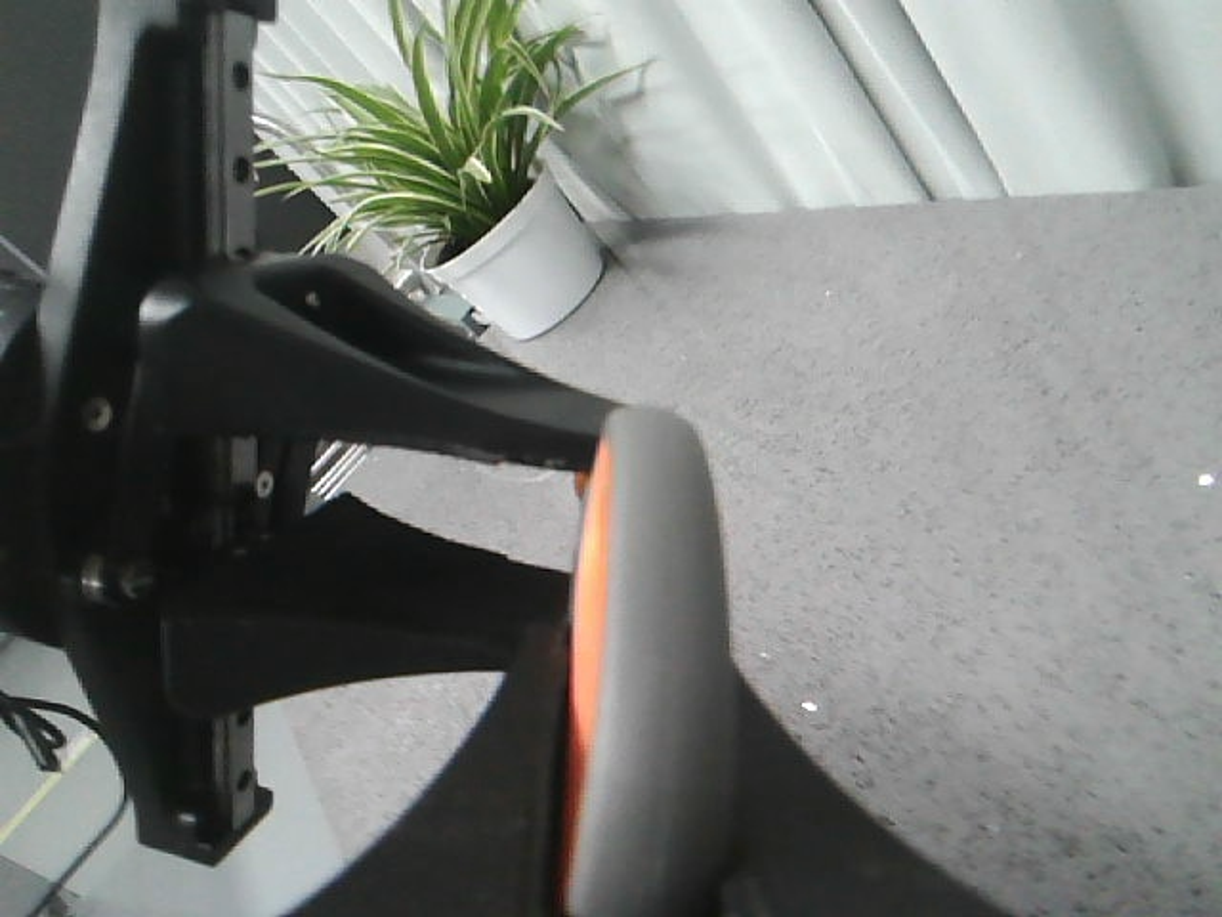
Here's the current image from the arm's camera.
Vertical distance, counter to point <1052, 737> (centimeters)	0
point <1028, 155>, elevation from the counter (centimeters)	3
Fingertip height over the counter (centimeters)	28
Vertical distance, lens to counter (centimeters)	35
